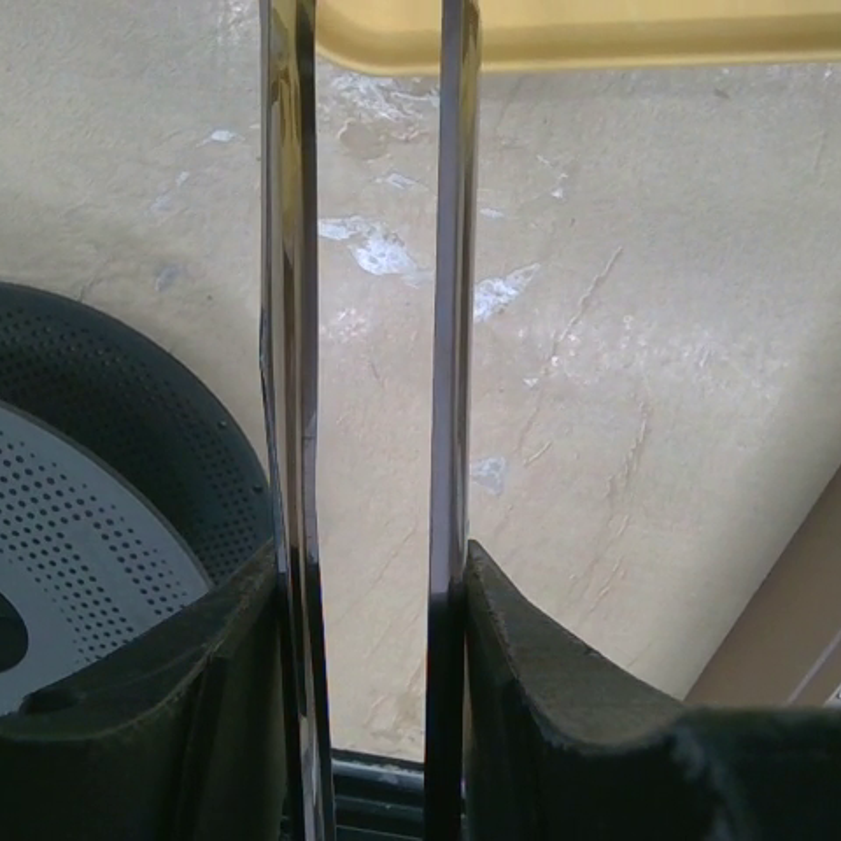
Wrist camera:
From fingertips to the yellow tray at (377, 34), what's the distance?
133mm

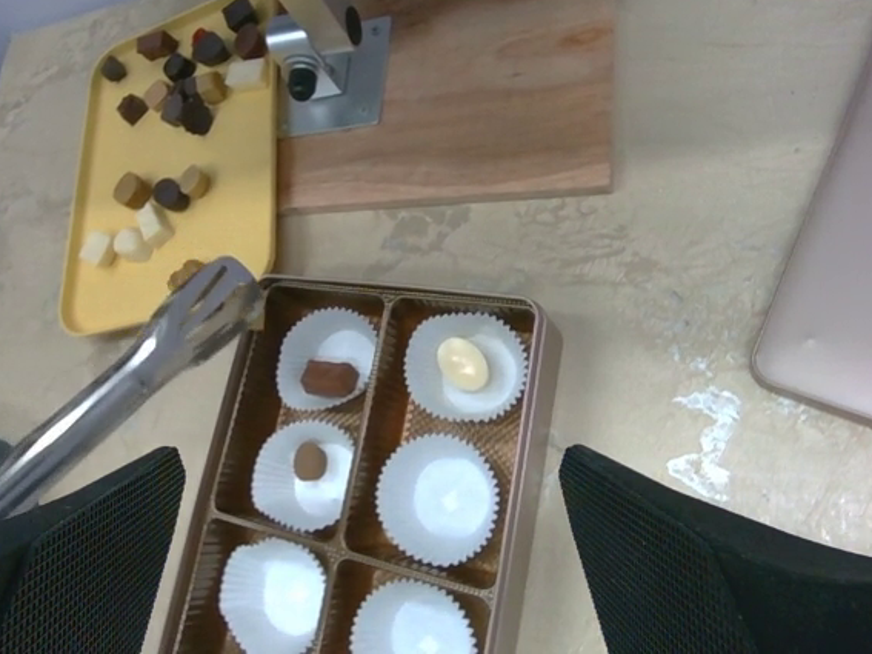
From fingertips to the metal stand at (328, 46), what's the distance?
400mm

